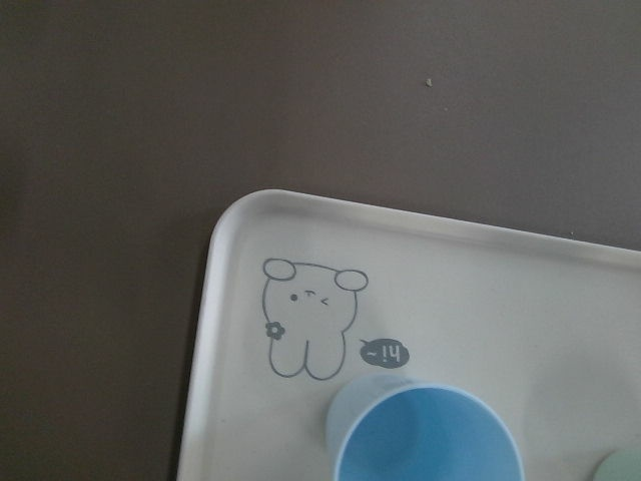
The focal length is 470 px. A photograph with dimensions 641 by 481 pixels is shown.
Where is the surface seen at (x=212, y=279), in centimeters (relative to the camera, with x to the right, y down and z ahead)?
(-5.7, 1.9, 24.6)

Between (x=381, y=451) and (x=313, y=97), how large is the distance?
0.21 m

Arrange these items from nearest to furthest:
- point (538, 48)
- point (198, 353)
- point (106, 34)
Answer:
point (198, 353), point (106, 34), point (538, 48)

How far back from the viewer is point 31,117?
0.25 meters

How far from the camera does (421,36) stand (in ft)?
0.95

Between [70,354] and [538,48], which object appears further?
[538,48]

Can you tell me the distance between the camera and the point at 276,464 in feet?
0.82

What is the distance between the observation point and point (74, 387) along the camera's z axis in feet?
0.79

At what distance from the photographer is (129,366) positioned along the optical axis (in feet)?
0.81

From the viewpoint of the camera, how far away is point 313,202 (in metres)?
0.26

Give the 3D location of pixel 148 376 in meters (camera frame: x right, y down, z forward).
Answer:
(-0.092, 0.071, 0.248)

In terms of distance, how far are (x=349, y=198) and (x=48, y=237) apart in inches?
6.50

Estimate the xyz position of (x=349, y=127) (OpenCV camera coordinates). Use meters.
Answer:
(0.017, -0.069, 0.277)

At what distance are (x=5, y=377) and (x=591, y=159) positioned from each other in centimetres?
36.0

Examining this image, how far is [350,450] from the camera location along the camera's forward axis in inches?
10.13

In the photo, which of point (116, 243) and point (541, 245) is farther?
point (541, 245)

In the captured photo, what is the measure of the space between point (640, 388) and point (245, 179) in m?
0.27

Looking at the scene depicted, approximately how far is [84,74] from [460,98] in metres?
0.22

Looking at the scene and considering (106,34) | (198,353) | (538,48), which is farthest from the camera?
(538,48)

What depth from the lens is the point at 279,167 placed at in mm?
269

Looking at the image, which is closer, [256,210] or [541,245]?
[256,210]

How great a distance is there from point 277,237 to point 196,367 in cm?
8.1

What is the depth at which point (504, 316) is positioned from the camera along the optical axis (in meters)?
0.28
